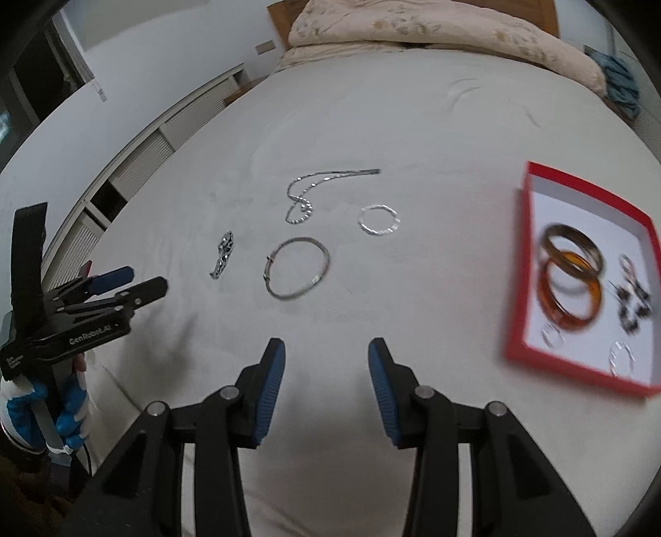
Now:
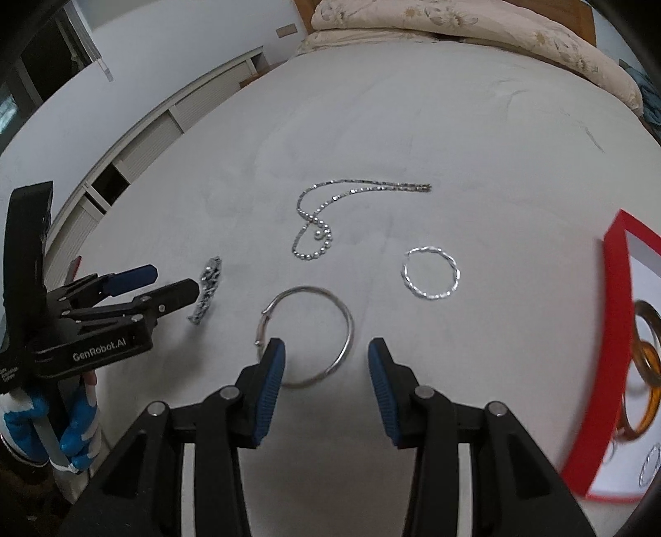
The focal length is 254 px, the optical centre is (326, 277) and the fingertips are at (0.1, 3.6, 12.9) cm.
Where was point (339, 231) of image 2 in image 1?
[317, 205]
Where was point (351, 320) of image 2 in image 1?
[327, 253]
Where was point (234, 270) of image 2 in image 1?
[243, 238]
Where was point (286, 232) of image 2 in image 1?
[280, 210]
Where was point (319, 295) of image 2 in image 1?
[305, 241]
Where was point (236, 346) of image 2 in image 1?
[249, 283]
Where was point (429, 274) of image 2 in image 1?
[377, 220]
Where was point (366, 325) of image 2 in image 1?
[337, 254]
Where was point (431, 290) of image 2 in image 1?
[378, 229]
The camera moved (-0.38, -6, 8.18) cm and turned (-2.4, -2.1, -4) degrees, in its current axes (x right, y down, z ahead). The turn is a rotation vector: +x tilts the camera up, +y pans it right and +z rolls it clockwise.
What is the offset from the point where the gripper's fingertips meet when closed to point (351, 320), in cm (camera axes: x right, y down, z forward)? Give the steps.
In image 1: (327, 253)
Lens distortion: small
Corrected for the turn = (327, 253) rotated by (2.4, 2.1, 4) degrees = (338, 243)
Parallax in y = 243 - 320 = -77 px
Pixels from centre = 243 - 277 = -34 px
Depth = (focal length * move down - pixels from centre * move ahead) / parallax = (254 * (-6) - (-34) * 8.18) / (-77) = (-1524 - (-278.12)) / (-77) = -1245.88 / (-77) = 16.2 cm
Right of the camera = (x - centre x) * depth / focal length = (351 - 326) * 16.2 / 254 = 1.6 cm
Down from the camera = (y - centre y) * depth / focal length = (320 - 277) * 16.2 / 254 = 2.7 cm
From the fingertips = (right, down, depth) - fingertips = (1.6, 2.7, 16.2) - (0.1, 3.6, 12.9) = (1.5, -0.9, 3.3) cm
Between the fingers? no
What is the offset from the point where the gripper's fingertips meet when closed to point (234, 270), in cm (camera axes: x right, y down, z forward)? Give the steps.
In image 1: (243, 238)
Lens distortion: small
Corrected for the turn = (243, 238) rotated by (2.4, 2.1, 4) degrees = (256, 222)
Parallax in y = 222 - 270 = -48 px
Pixels from centre = 222 - 277 = -55 px
Depth = (focal length * move down - pixels from centre * move ahead) / parallax = (254 * (-6) - (-55) * 8.18) / (-48) = (-1524 - (-449.9)) / (-48) = -1074.1 / (-48) = 22.4 cm
Right of the camera ≈ -8.4 cm
Down from the camera ≈ -0.7 cm
From the fingertips = (right, down, depth) - fingertips = (-8.4, -0.7, 22.4) - (0.1, 3.6, 12.9) = (-8.5, -4.3, 9.5) cm
Between the fingers? no
